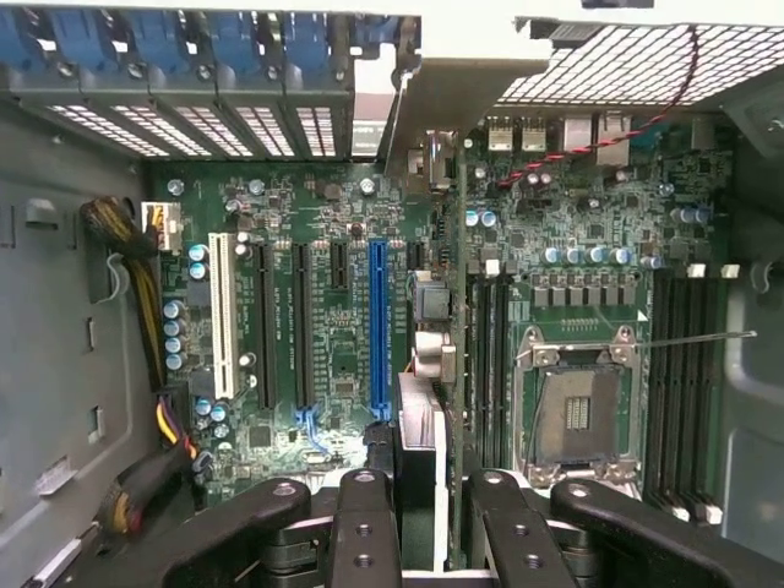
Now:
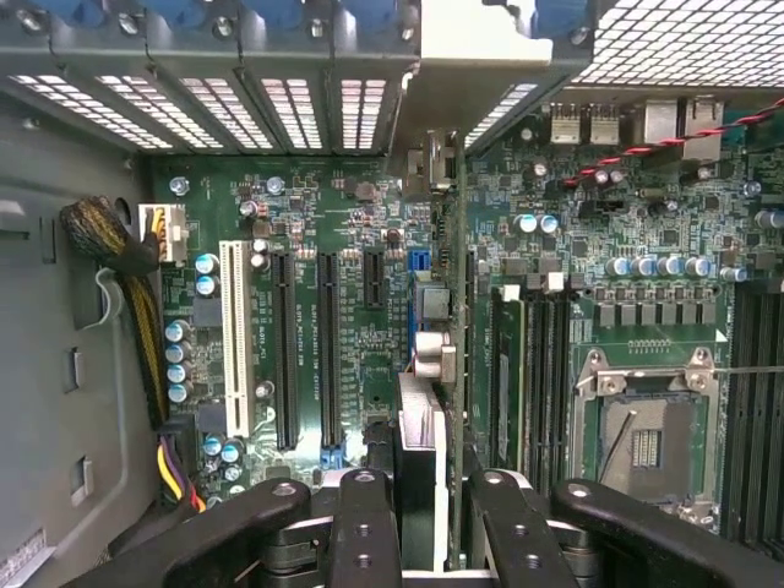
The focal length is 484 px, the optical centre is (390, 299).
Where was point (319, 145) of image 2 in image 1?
[291, 153]
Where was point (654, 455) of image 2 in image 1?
[585, 419]
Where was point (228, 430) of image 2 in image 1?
[216, 393]
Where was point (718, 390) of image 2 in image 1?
[640, 363]
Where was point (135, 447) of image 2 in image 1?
[138, 403]
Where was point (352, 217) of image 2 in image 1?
[321, 213]
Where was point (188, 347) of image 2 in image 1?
[182, 323]
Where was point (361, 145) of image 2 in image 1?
[327, 153]
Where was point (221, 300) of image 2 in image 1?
[210, 283]
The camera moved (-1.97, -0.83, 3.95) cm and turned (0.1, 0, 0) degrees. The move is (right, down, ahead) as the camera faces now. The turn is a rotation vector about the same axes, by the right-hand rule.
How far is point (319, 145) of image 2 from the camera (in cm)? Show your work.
Same point in image 1: (291, 153)
Lens distortion: small
With the camera's turn undone = (291, 153) rotated by (-0.1, 0, 0) degrees = (291, 154)
Disparity in x = 291 - 319 = -28 px
Pixels from centre = 291 - 390 = -99 px
Depth = (focal length * move right - pixels from centre * move ahead) / disparity = (484 * (-1.97) - (-99) * 3.95) / (-28) = (-953.48 - (-391.05)) / (-28) = -562.43 / (-28) = 20.1 cm
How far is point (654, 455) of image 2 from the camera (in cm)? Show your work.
Same point in image 1: (585, 419)
Lens distortion: small
With the camera's turn undone = (585, 419) rotated by (-0.1, 0, 0) degrees = (585, 420)
Disparity in x = 585 - 654 = -69 px
Pixels from centre = 585 - 390 = 195 px
Depth = (focal length * move right - pixels from centre * move ahead) / disparity = (484 * (-1.97) - 195 * 3.95) / (-69) = (-953.48 - 770.25) / (-69) = -1723.73 / (-69) = 25.0 cm
